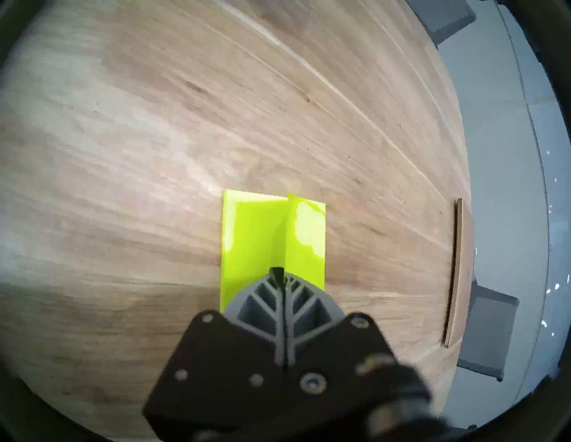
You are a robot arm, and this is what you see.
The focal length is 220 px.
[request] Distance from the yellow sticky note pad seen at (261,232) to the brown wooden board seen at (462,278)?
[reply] 18.8 inches.
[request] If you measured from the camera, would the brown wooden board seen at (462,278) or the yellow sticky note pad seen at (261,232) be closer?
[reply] The yellow sticky note pad.
